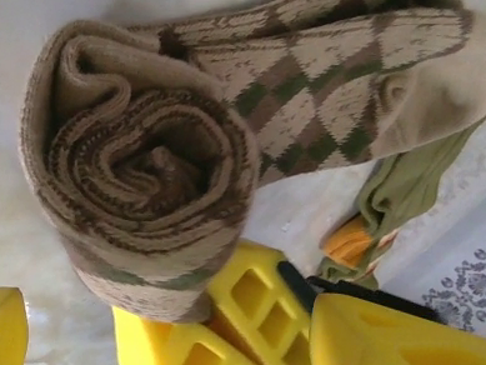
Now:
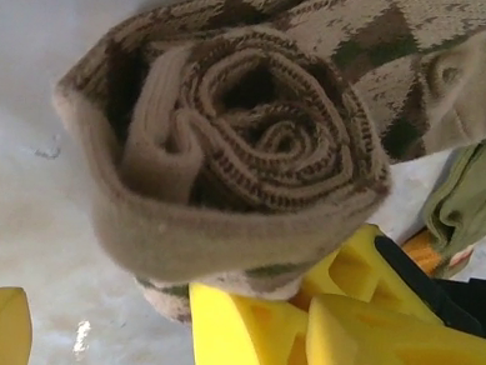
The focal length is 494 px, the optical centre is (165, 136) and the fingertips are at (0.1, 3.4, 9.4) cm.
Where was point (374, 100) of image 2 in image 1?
[339, 111]
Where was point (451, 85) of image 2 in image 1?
[397, 101]
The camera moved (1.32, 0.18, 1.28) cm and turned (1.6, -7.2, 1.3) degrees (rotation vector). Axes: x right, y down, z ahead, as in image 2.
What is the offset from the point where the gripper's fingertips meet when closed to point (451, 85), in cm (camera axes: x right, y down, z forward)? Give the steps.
Match in image 1: (397, 101)
Lens distortion: too large to triangulate
Depth ≈ 12.2 cm
Right of the camera = (x − centre x) × depth / focal length = (451 − 165) × 12.2 / 494 = 7.1 cm
Down from the camera = (y − centre y) × depth / focal length = (85 − 136) × 12.2 / 494 = -1.3 cm
Offset = (right, down, depth) − fingertips = (7.1, -1.3, 12.2) − (0.1, 3.4, 9.4) = (7.0, -4.7, 2.8) cm
Between the fingers? no
